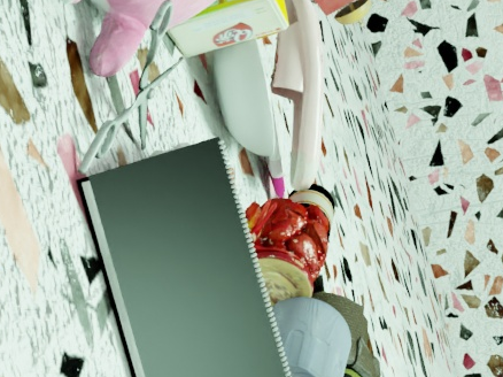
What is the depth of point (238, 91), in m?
1.04
